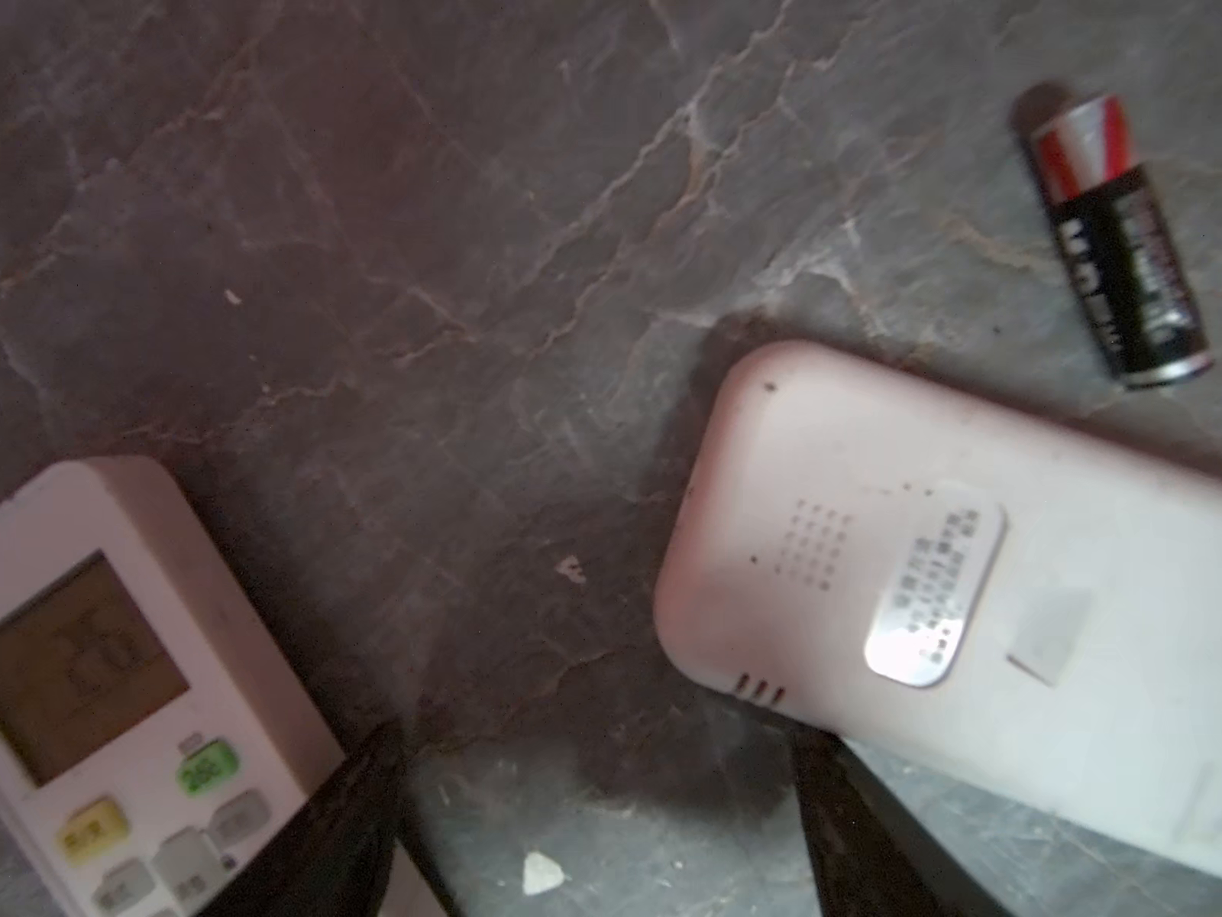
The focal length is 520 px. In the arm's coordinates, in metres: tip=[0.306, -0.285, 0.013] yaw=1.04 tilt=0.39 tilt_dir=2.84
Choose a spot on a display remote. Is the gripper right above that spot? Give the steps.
Display remote: pixel (69, 675)
Going straight down, the gripper lands at: (595, 733)
Gap right in the image ≈ -0.092 m
Gap up in the image ≈ 0.016 m
Image right, in the arm's axes = (cos(yaw), sin(yaw)) = (cos(1.04), sin(1.04)) = (0.506, 0.862)
Image up, in the arm's axes = (-sin(yaw), cos(yaw)) = (-0.862, 0.506)
Move = gap right × image right + gap up × image up = -0.092 × (0.506, 0.862) + 0.016 × (-0.862, 0.506) = (-0.060, -0.071) m
Goal = tip + move = (0.306, -0.285) + (-0.060, -0.071) = (0.246, -0.356) m
Distance to move = √((-0.060)² + (-0.071)²) = 0.093 m
Lined up (within 0.02 m)? 0.093 ≥ 0.02, so no
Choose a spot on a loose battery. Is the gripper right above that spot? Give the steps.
Loose battery: pixel (1116, 238)
Going straight down, the gripper lands at: (595, 733)
Gap right in the image ≈ 0.080 m
Gap up in the image ≈ 0.083 m
Image right, in the arm's axes = (cos(yaw), sin(yaw)) = (cos(1.04), sin(1.04)) = (0.506, 0.862)
Image up, in the arm's axes = (-sin(yaw), cos(yaw)) = (-0.862, 0.506)
Move = gap right × image right + gap up × image up = 0.080 × (0.506, 0.862) + 0.083 × (-0.862, 0.506) = (-0.031, 0.111) m
Goal = tip + move = (0.306, -0.285) + (-0.031, 0.111) = (0.275, -0.174) m
Distance to move = √((-0.031)² + 0.111²) = 0.115 m
Lined up (within 0.02 m)? 0.115 ≥ 0.02, so no
